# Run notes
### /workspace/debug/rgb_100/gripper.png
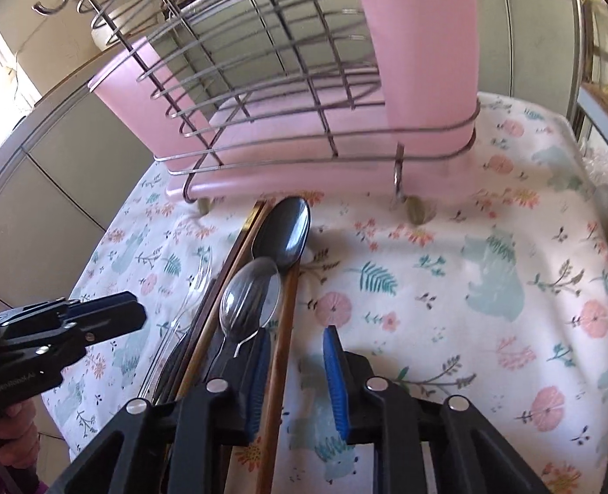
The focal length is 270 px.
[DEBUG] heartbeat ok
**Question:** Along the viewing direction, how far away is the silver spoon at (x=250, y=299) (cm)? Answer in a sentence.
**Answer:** The silver spoon at (x=250, y=299) has a depth from the camera of 13.7 centimeters.

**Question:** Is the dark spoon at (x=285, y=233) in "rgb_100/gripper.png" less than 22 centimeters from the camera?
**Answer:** yes

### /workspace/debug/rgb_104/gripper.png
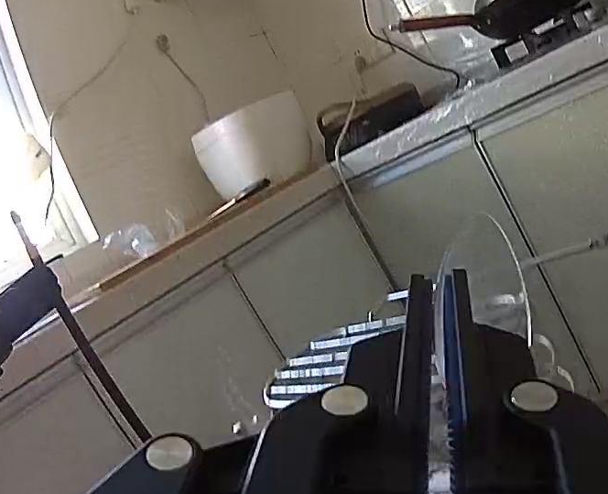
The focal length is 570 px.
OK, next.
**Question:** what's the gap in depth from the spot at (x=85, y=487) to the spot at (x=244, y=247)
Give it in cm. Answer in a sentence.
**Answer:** Subtracting the depth of the spot at (x=85, y=487) from that of the spot at (x=244, y=247) gives 29.6 centimeters.

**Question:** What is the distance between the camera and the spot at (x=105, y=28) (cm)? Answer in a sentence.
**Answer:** The camera is separated from the spot at (x=105, y=28) by 160.1 centimeters.

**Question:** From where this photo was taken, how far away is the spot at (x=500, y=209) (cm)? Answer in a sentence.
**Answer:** Seen from the camera, the spot at (x=500, y=209) lies at a depth of 104.6 centimeters.

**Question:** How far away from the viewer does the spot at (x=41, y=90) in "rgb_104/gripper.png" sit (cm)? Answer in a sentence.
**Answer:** In camera coordinates, the spot at (x=41, y=90) in "rgb_104/gripper.png" has a depth of 144.3 centimeters.

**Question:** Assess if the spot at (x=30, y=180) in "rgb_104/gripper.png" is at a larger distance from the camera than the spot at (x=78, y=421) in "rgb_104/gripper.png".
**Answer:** yes

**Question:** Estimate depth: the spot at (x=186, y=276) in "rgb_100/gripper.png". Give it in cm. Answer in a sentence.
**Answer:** The image puts the spot at (x=186, y=276) in "rgb_100/gripper.png" at a depth of 19.7 centimeters.

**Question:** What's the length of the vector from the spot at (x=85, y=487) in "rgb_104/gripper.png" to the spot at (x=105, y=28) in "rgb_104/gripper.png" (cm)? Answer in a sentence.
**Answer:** The straight-line distance between the spot at (x=85, y=487) in "rgb_104/gripper.png" and the spot at (x=105, y=28) in "rgb_104/gripper.png" is 133.0 centimeters.

